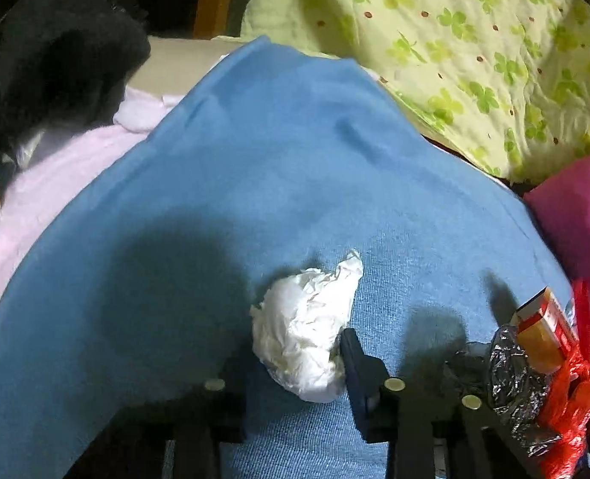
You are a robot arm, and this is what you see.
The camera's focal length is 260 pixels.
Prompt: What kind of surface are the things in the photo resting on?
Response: They are resting on a surface covered with a blue cloth.

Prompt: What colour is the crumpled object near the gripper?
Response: The crumpled object is white.

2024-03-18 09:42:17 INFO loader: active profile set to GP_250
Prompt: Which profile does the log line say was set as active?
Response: The active profile was set to GP_250.

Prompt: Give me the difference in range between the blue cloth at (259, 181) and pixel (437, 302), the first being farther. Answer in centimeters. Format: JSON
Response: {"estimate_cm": 4}

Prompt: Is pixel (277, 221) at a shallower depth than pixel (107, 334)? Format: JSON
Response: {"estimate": false}

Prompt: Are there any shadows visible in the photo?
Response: Yes, soft dark shadows fall across the cloth.

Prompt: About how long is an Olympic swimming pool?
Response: 50 metres

